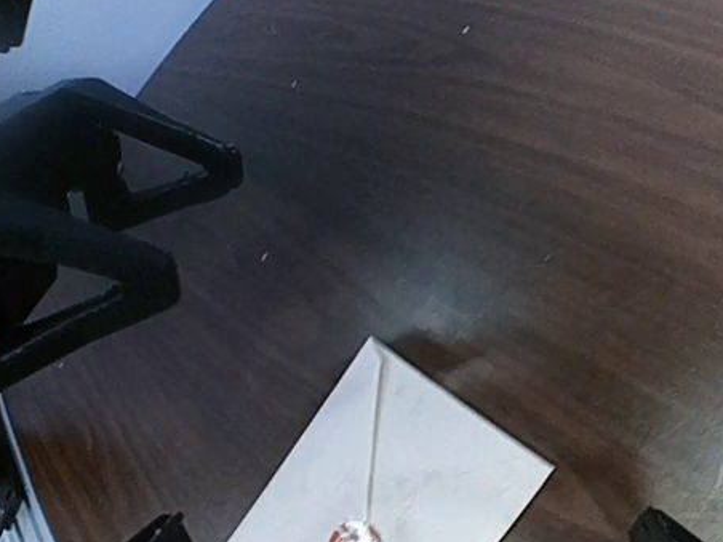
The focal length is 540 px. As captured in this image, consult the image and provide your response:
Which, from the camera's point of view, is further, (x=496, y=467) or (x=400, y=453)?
(x=400, y=453)

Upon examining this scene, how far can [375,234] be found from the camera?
30.2cm

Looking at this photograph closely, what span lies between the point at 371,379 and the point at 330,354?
3.2 centimetres

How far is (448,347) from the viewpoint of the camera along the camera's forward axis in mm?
251

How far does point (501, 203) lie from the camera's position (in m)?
0.267

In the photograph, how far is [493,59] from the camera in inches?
12.23

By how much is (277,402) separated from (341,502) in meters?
0.070

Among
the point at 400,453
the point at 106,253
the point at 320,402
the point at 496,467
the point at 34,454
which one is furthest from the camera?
the point at 34,454

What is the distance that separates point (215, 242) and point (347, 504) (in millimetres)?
211

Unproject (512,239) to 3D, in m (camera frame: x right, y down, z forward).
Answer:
(0.073, -0.015, 0.256)

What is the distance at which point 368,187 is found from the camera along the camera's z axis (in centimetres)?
32.0

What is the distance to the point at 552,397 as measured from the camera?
0.215m

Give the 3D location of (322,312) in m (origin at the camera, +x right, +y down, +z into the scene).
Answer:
(-0.022, 0.023, 0.299)

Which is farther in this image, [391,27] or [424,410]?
[391,27]

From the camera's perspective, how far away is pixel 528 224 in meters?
0.254

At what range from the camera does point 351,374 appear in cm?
27.1

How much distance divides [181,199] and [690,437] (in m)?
0.221

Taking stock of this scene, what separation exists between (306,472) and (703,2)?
346mm

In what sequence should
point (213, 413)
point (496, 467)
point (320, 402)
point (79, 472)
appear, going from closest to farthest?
point (496, 467) → point (320, 402) → point (213, 413) → point (79, 472)

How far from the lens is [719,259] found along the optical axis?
198mm

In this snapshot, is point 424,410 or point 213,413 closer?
point 424,410

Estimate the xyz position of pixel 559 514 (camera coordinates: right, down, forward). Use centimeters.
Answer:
(7.8, 9.9, 19.4)

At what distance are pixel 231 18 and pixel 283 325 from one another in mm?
393
